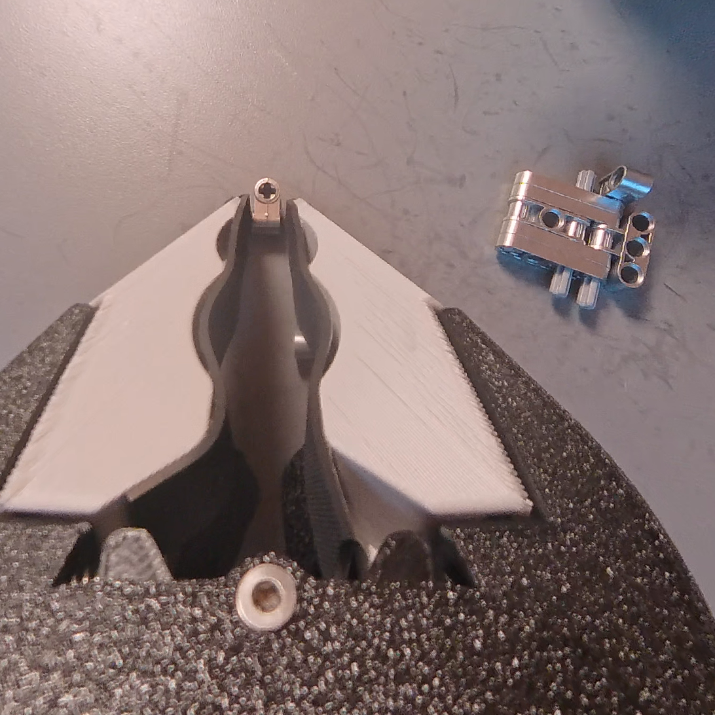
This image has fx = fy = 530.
Query: How far from the point at 549,367 is the point at 314,609 in millimetres? Leave out the unit.
Result: 120
Query: what depth is the point at 629,571 at
[millimetres] Leave out the unit.
Result: 69
Query: The point at 373,364 from the point at 714,395, distance in millimetres? Leave out the unit.
Result: 124
Query: In this picture, how far from the camera is the point at 590,137 in millimetres? Leave out the unit.
Result: 167
